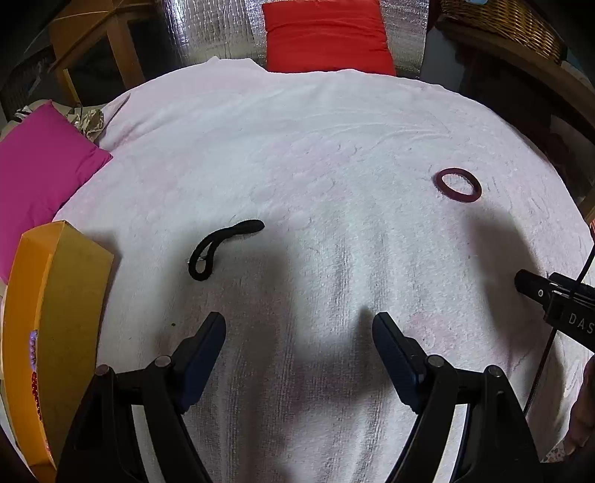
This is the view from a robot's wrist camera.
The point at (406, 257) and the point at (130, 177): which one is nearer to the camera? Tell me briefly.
The point at (406, 257).

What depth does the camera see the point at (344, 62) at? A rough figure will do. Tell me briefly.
Depth: 480 millimetres.

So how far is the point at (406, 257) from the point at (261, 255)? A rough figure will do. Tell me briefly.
Straight line: 102 millimetres.

